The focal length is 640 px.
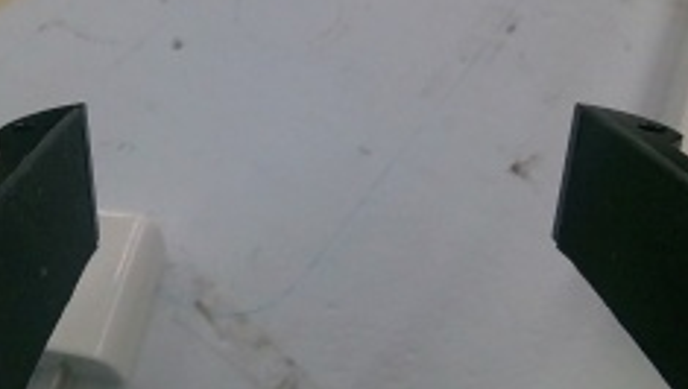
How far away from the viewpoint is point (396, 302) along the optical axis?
217 millimetres

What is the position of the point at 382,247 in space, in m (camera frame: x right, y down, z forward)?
(0.013, 0.018, 0.228)

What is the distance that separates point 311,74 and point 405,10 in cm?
5.9

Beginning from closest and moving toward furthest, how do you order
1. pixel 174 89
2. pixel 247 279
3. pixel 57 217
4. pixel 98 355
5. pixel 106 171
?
pixel 57 217
pixel 98 355
pixel 247 279
pixel 106 171
pixel 174 89

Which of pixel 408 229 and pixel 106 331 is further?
pixel 408 229

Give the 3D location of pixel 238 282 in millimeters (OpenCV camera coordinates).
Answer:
(-37, 30, 219)

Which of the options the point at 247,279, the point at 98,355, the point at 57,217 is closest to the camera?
the point at 57,217

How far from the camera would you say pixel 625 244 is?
0.096 metres

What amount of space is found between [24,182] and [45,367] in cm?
14.5

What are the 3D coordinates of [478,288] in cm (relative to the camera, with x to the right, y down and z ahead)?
(4.4, 3.0, 22.1)

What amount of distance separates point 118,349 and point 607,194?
0.484 feet

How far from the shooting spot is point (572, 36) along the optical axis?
0.288m

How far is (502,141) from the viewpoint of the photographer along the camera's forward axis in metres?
0.255

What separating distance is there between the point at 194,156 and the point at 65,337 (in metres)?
0.089

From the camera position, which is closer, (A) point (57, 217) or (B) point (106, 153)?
(A) point (57, 217)

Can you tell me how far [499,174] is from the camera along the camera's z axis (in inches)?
9.71

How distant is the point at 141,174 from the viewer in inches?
9.52

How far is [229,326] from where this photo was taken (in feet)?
0.689

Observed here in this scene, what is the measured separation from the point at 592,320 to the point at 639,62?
12.3 cm

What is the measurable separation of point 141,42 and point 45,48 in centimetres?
4.6

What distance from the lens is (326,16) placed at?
0.292m

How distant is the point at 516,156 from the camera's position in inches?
9.90

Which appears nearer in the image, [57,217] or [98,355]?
[57,217]
